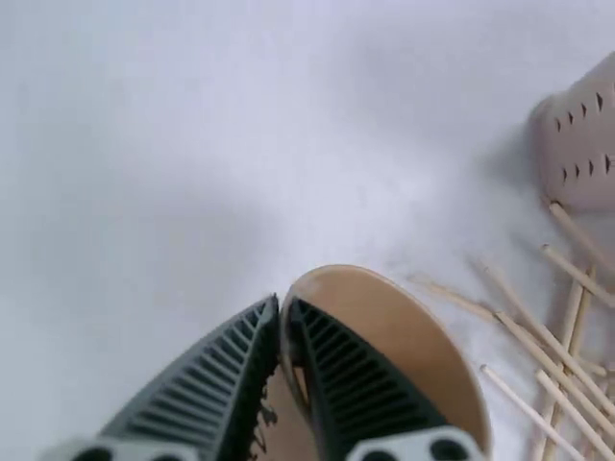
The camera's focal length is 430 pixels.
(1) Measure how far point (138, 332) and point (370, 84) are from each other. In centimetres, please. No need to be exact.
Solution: Close to 24 centimetres.
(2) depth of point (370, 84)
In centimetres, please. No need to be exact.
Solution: The depth is 28 centimetres.
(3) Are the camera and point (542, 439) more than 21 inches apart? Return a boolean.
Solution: False
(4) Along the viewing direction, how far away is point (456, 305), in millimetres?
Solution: About 272 millimetres.
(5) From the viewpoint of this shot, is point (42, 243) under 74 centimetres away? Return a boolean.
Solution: True
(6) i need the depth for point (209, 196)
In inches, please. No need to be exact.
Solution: It's about 12 inches away.
